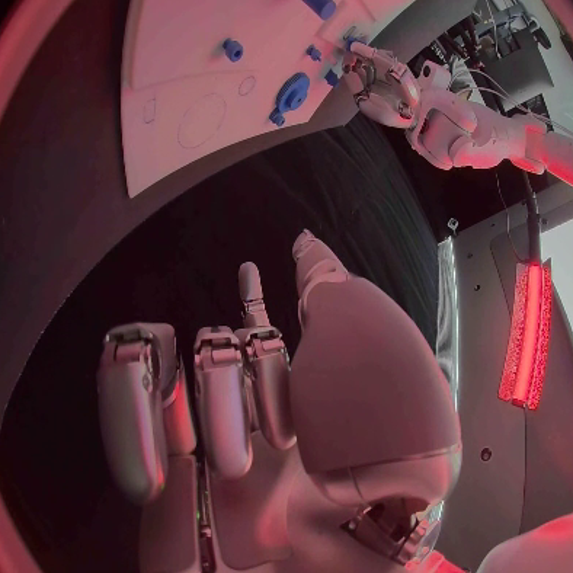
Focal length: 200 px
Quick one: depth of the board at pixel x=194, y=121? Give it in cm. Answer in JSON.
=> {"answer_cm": 17.3}
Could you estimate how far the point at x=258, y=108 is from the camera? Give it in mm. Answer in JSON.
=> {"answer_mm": 239}
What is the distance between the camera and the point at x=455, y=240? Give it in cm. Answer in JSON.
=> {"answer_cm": 207.4}
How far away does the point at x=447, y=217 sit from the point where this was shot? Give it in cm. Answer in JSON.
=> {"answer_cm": 214.0}
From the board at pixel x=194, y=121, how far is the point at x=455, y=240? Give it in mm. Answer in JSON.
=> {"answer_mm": 3112}
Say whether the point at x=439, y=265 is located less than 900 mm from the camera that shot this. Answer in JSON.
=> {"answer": false}
